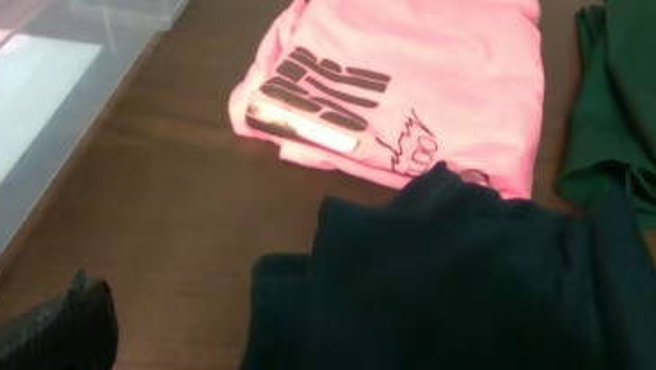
Distance, please: fingertips to the black fabric @ column 466, row 319. Answer in a sentence.

Distance from the claw tips to the black fabric @ column 466, row 319 is estimated at 6.3 inches.

